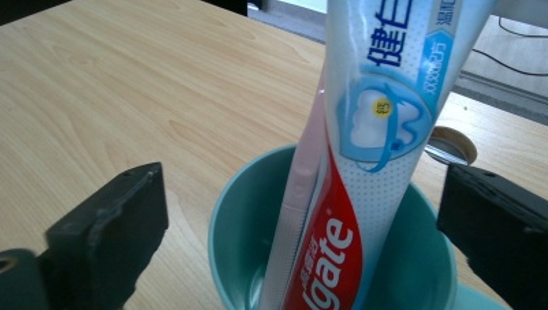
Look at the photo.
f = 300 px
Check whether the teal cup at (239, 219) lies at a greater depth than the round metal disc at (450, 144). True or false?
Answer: false
